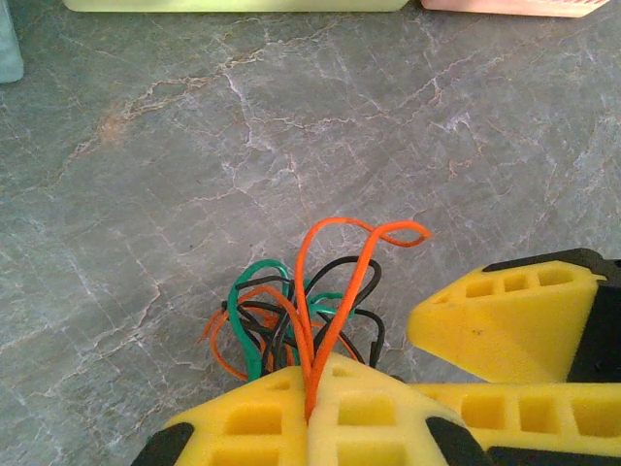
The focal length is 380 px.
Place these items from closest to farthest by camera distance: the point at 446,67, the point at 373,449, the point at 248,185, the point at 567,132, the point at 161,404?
1. the point at 373,449
2. the point at 161,404
3. the point at 248,185
4. the point at 446,67
5. the point at 567,132

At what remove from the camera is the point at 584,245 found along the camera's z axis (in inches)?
11.04

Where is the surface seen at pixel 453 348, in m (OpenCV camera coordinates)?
(0.056, 0.043, 0.144)

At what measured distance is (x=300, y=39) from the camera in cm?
21.4

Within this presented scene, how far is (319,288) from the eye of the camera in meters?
0.19

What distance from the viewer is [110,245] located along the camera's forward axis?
0.517 ft

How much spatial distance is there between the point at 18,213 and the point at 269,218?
0.10 metres

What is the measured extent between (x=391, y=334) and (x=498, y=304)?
0.262 ft

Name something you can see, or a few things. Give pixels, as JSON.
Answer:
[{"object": "orange strand", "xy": [310, 364]}]

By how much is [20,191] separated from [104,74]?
62 millimetres

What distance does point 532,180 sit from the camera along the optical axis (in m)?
0.27

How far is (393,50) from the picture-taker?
24.0 centimetres

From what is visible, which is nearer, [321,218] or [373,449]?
[373,449]

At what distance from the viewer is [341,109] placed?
216 mm

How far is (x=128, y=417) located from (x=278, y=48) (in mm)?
191

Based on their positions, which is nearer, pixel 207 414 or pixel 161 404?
pixel 207 414

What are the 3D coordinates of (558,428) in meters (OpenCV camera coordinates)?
(0.057, 0.044, 0.085)

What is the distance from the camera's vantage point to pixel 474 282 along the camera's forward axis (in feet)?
0.48
